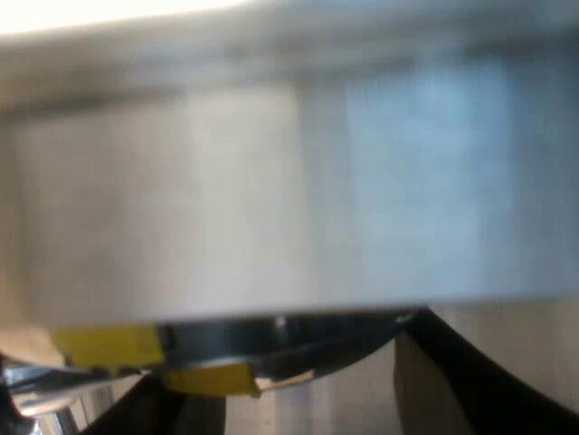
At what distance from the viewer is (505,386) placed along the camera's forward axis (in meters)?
0.07

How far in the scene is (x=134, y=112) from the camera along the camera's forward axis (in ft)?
0.23
